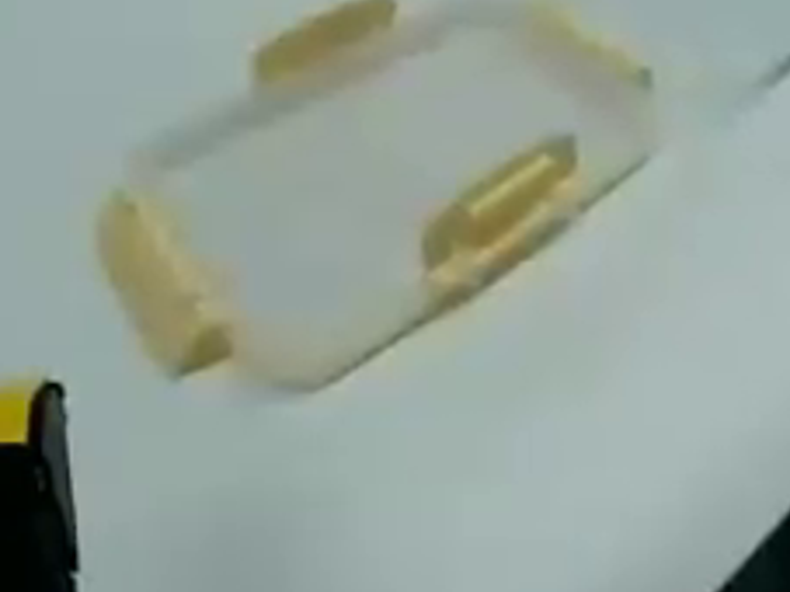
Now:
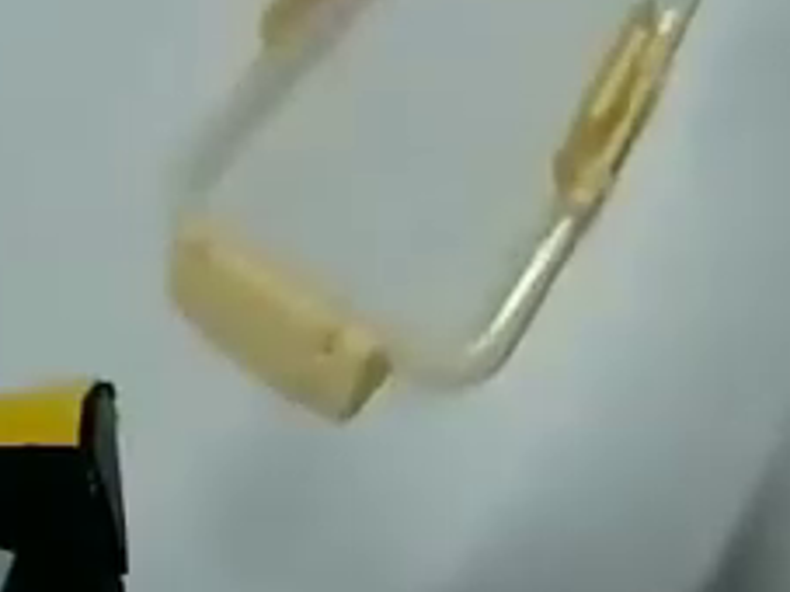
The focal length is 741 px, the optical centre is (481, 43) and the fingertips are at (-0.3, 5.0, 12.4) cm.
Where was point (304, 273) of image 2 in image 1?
[205, 258]
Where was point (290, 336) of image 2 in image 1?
[164, 293]
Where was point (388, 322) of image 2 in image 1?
[246, 317]
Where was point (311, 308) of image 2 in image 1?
[191, 281]
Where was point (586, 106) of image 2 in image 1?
[465, 200]
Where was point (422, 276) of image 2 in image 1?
[294, 296]
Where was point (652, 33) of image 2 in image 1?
[565, 167]
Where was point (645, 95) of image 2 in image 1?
[547, 220]
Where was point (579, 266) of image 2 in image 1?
[432, 334]
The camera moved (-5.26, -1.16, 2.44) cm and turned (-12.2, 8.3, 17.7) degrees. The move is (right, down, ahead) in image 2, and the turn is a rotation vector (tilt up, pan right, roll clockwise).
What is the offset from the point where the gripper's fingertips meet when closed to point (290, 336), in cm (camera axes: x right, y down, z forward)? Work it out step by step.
Match in image 1: (164, 293)
Lens distortion: significant, but it mostly cancels in the depth
With the camera's turn undone = (164, 293) rotated by (12.2, -8.3, -17.7) degrees = (124, 239)
Shift in x = 124 - 290 = -166 px
Pixels from centre = 124 - 481 = -357 px
Depth = (focal length × move right - pixels from centre × move ahead) / shift = (741 × (-5.26) - (-357) × 2.44) / (-166) = (-3897.66 - (-871.08)) / (-166) = -3026.58 / (-166) = 18.2 cm
Right of the camera ≈ -5.1 cm
Down from the camera ≈ 7.8 cm
Offset = (right, down, depth) - fingertips = (-5.1, 7.8, 18.2) - (-0.3, 5.0, 12.4) = (-4.8, 2.8, 5.8) cm
Between the fingers? no
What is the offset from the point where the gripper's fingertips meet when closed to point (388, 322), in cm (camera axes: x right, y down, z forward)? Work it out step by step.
Match in image 1: (246, 317)
Lens distortion: significant, but it mostly cancels in the depth
With the camera's turn undone = (246, 317) rotated by (12.2, -8.3, -17.7) degrees = (214, 232)
Shift in x = 214 - 388 = -174 px
Pixels from centre = 214 - 481 = -267 px
Depth = (focal length × move right - pixels from centre × move ahead) / shift = (741 × (-5.26) - (-267) × 2.44) / (-174) = (-3897.66 - (-651.48)) / (-174) = -3246.18 / (-174) = 18.7 cm
Right of the camera ≈ -2.5 cm
Down from the camera ≈ 7.4 cm
Offset = (right, down, depth) - fingertips = (-2.5, 7.4, 18.7) - (-0.3, 5.0, 12.4) = (-2.2, 2.4, 6.3) cm
Between the fingers? no
